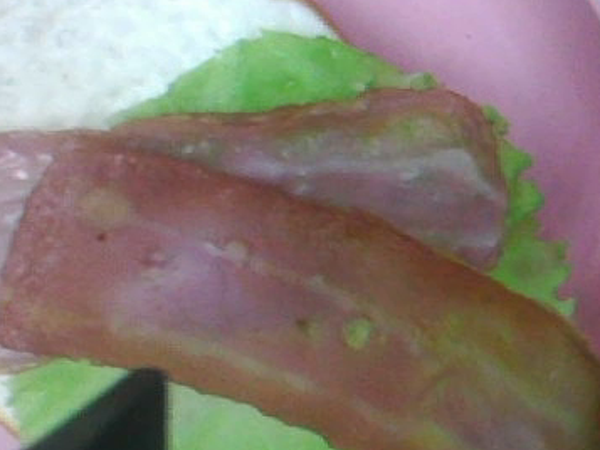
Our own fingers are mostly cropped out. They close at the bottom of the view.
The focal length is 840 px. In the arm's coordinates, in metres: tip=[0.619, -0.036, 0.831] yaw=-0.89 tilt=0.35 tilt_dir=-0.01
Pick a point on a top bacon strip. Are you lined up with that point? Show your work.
Top bacon strip: pixel (315, 331)
Where the gripper would land: (398, 433)
Gap right in the image ≈ -0.011 m
Gap up in the image ≈ 0.014 m
Image right, in the arm's axes = (cos(yaw), sin(yaw)) = (cos(-0.89), sin(-0.89)) = (0.629, -0.777)
Image up, in the arm's axes = (-sin(yaw), cos(yaw)) = (0.777, 0.629)
Move = gap right * image right + gap up * image up = -0.011 * (0.629, -0.777) + 0.014 * (0.777, 0.629) = (0.004, 0.017) m
Goal = tip + move = (0.619, -0.036) + (0.004, 0.017) = (0.623, -0.019) m
Length of the move = sqrt(0.004^2 + 0.017^2) = 0.017 m
Lined up (within 0.02 m)? 0.017 < 0.02, so yes
